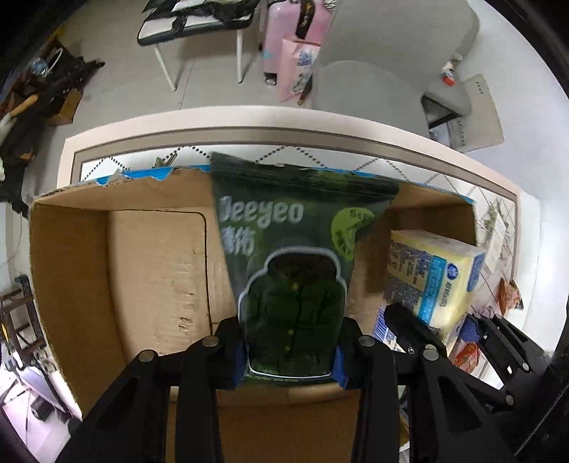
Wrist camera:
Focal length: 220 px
The spot at 332,337 closer than the spot at 384,130? True or false?
true

Which is nearest the camera out of the spot at 137,177 and the spot at 333,94?
spot at 137,177

Report the depth value at the spot at 426,158. (in centimeters) Just the number.
23.0

Distance between the spot at 309,346 and the spot at 137,177 please
(in centimeters) Just the number.
10.5

Checking: how far is the spot at 276,368 from my camera right now? (in centimeters) Just the number.
8.2

how far away is the spot at 309,346 from the camera in this shot
(in centimeters) Just the number.
7.9

